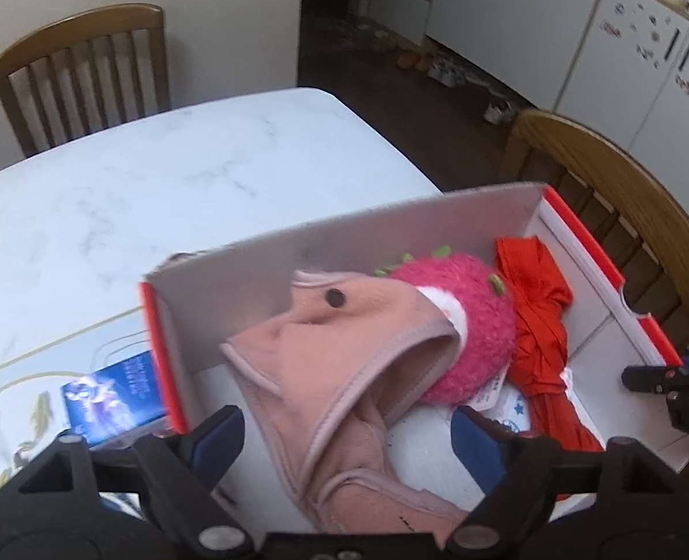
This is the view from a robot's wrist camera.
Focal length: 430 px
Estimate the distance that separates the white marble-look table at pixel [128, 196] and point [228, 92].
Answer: 89.4 cm.
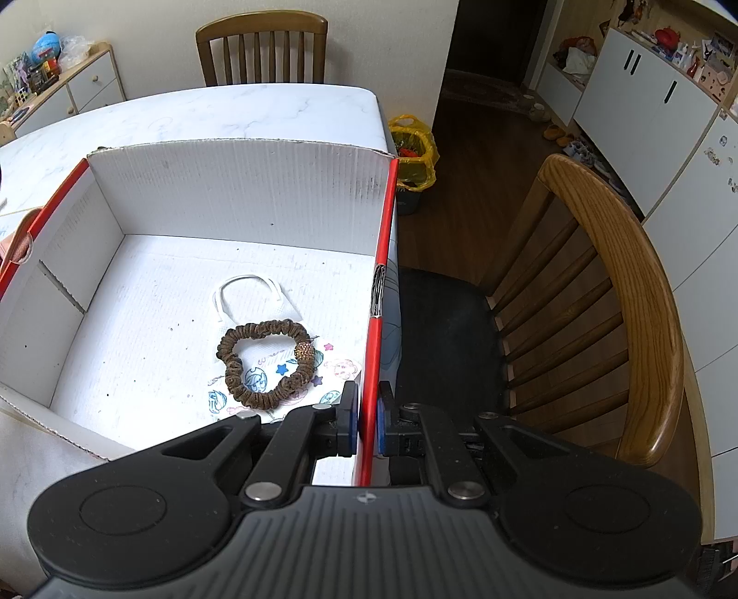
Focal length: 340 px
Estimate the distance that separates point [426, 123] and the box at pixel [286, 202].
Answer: 113.2 cm.
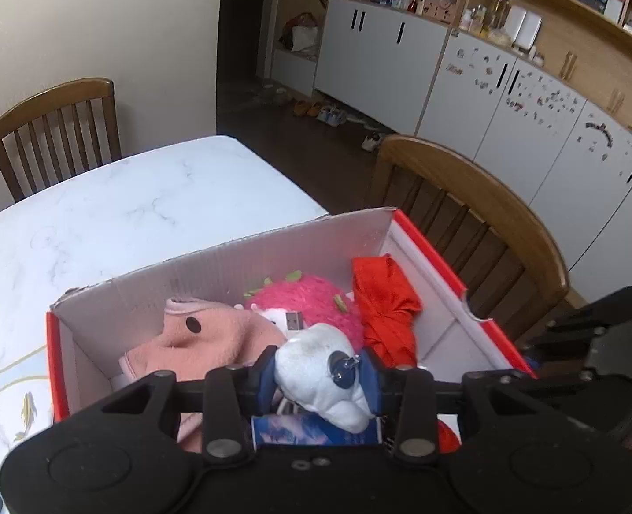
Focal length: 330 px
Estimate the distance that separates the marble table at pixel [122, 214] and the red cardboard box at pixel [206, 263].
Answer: 22.6 cm.
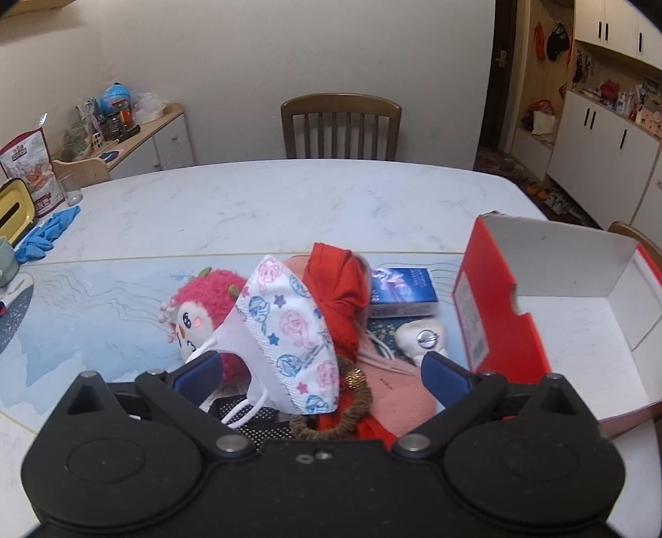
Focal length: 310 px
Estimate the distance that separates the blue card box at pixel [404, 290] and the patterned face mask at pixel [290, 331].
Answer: 14.3 cm.
